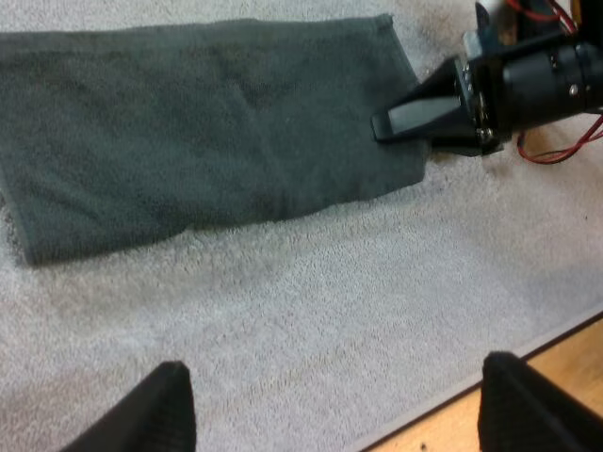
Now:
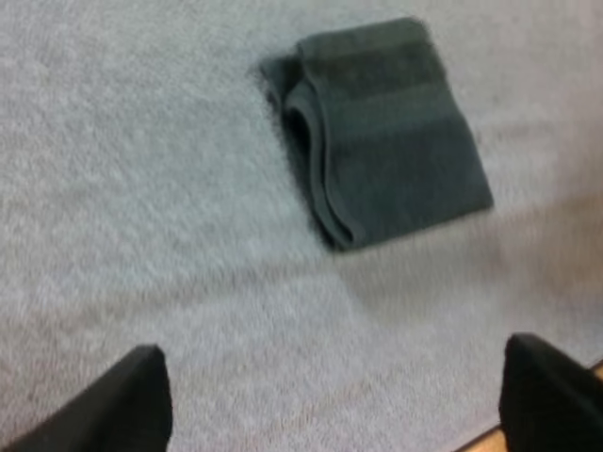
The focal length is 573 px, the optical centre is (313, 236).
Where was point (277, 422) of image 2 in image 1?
[257, 386]
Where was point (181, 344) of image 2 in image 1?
[164, 318]
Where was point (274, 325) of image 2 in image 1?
[252, 299]
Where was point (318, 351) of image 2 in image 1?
[295, 322]
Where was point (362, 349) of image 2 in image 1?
[336, 319]
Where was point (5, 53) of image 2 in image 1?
out of view
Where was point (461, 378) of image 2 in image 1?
[433, 343]
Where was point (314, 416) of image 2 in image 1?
[291, 381]
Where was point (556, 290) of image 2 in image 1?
[527, 259]
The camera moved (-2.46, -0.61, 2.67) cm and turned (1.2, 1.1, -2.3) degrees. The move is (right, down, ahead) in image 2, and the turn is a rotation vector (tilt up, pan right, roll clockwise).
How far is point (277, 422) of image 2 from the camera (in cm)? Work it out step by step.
Same point in image 1: (257, 386)
Lens distortion: small
Corrected for the turn = (257, 386) rotated by (-1.2, -1.1, 2.3) degrees = (239, 397)
Shift in x = 239 − 277 = -38 px
Pixels from centre = 239 − 313 = -74 px
Depth = (focal length × move right − pixels from centre × move ahead) ÷ shift = (573 × (-2.46) − (-74) × 2.67) ÷ (-38) = (-1409.58 − (-197.58)) ÷ (-38) = -1212 ÷ (-38) = 31.9 cm
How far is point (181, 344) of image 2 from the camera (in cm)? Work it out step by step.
Same point in image 1: (164, 318)
Lens distortion: small
Corrected for the turn = (164, 318) rotated by (-1.2, -1.1, 2.3) degrees = (148, 324)
Shift in x = 148 − 181 = -33 px
Pixels from centre = 148 − 313 = -165 px
Depth = (focal length × move right − pixels from centre × move ahead) ÷ shift = (573 × (-2.46) − (-165) × 2.67) ÷ (-33) = (-1409.58 − (-440.55)) ÷ (-33) = -969.03 ÷ (-33) = 29.4 cm
